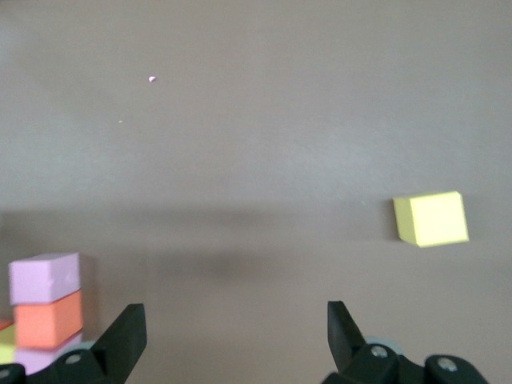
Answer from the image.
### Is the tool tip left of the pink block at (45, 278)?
No.

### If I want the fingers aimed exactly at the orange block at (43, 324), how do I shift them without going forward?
29.1 centimetres left, 15.7 centimetres down.

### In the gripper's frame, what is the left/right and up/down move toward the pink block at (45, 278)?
28.7 centimetres left, 9.0 centimetres down.

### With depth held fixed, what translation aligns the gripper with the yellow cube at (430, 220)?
22.3 centimetres right, 0.2 centimetres up.

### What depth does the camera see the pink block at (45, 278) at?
43.2 centimetres.

